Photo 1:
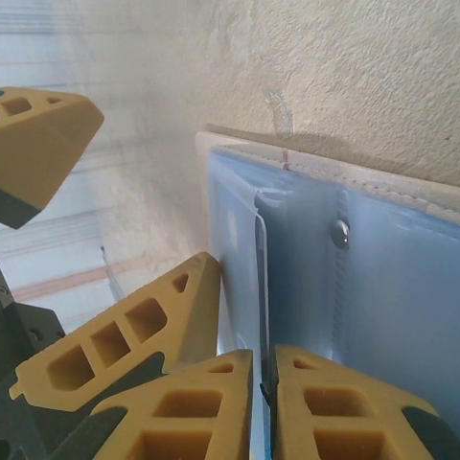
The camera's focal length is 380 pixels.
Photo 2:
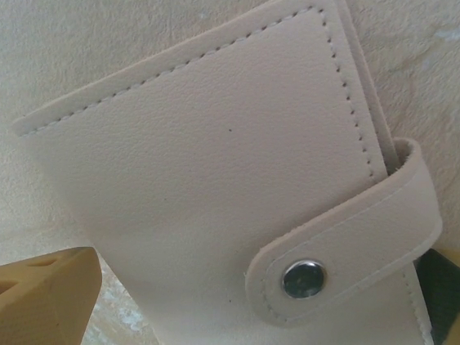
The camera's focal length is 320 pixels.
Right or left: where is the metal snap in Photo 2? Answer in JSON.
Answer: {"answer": "right"}
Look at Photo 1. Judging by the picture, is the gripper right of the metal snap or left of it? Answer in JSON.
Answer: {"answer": "left"}
